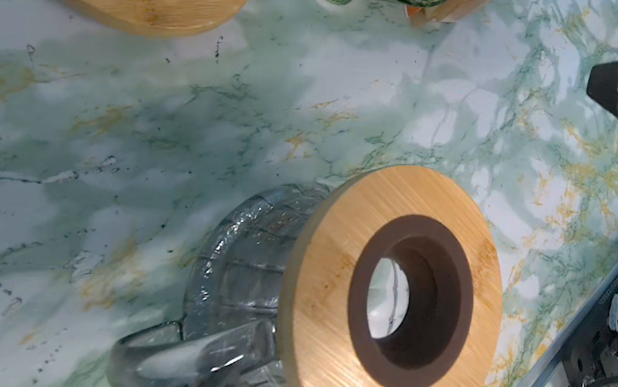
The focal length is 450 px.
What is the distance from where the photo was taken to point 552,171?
387mm

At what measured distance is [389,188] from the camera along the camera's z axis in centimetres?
17.6

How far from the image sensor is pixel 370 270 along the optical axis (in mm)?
170

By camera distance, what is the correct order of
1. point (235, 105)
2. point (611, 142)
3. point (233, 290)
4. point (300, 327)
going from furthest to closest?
point (611, 142) → point (235, 105) → point (233, 290) → point (300, 327)

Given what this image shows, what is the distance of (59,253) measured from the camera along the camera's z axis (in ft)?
0.770

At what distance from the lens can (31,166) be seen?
0.764 ft

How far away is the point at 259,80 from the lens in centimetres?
27.5

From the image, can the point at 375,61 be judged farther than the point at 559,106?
No

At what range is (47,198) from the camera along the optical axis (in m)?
0.234

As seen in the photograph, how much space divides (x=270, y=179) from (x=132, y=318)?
0.084 meters

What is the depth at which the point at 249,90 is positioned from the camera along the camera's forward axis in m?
0.272

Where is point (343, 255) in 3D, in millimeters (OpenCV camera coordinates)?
(13, 20, 166)

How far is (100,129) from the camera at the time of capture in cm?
24.3

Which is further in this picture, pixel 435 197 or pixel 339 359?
pixel 435 197

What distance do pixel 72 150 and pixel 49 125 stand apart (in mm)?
13

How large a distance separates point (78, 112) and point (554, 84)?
38.5 cm

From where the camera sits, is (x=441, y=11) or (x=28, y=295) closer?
(x=28, y=295)

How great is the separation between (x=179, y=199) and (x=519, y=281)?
260 mm

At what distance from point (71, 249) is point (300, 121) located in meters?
0.118

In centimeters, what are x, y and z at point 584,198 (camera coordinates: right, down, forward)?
(27.5, 0.9, 40.4)

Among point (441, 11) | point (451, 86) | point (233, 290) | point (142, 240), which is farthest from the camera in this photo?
point (451, 86)

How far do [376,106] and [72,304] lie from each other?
0.597 ft

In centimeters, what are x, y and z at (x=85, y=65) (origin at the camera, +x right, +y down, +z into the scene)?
(-9.6, -5.7, 24.3)
